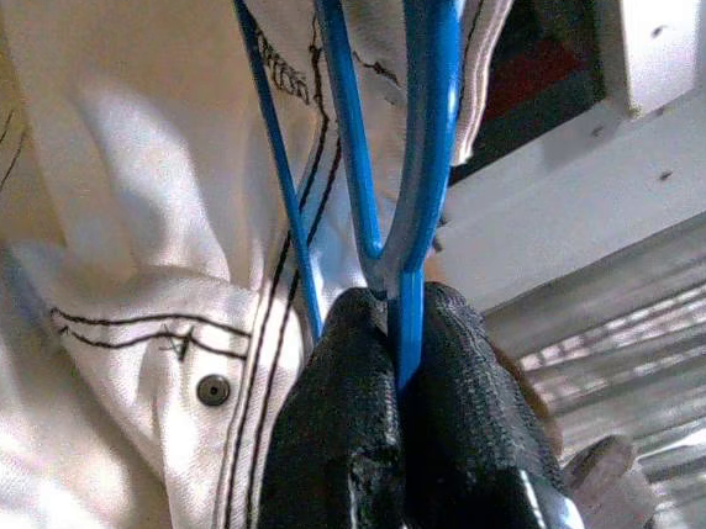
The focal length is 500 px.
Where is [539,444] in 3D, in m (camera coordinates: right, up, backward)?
(0.022, -0.022, -0.061)

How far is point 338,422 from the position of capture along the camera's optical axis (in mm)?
61

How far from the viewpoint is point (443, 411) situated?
0.064 metres

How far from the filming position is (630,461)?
0.833 m

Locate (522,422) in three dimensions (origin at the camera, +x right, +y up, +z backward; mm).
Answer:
(21, -19, -62)

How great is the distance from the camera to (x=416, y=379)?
2.74 inches

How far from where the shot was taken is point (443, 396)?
0.213ft

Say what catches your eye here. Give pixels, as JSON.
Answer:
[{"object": "blue hanger", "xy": [415, 207]}]

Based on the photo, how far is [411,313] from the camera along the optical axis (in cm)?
6.9

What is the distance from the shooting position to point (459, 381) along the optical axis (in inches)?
2.57

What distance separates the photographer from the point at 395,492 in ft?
0.194
